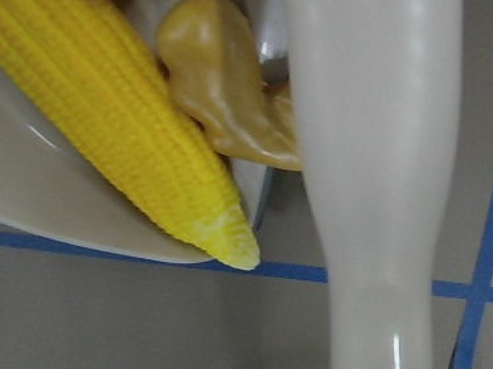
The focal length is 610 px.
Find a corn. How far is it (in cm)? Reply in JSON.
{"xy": [56, 33], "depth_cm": 22.8}
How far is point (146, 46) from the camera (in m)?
0.250
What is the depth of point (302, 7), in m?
0.121
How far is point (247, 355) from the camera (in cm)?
36.5
